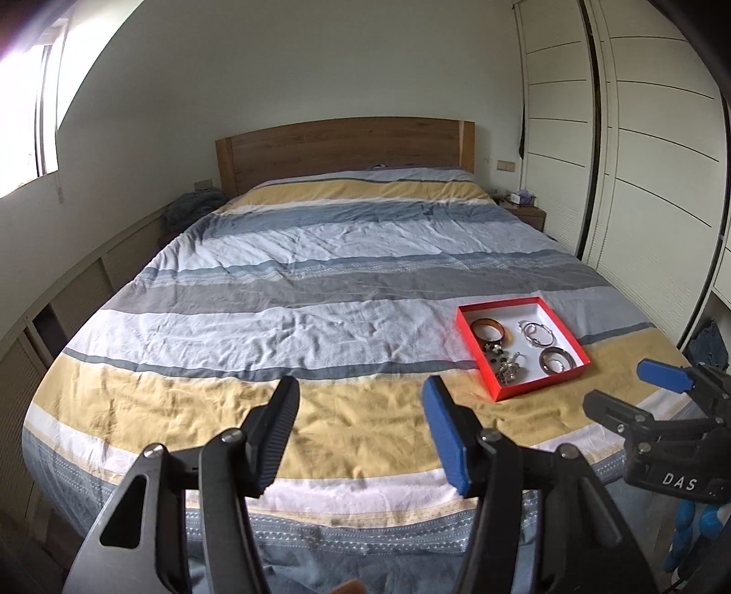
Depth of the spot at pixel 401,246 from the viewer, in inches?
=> ~35 in
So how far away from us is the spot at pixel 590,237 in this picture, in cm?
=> ~126 cm
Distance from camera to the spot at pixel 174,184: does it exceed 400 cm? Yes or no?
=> no
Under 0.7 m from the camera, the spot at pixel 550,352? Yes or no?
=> yes
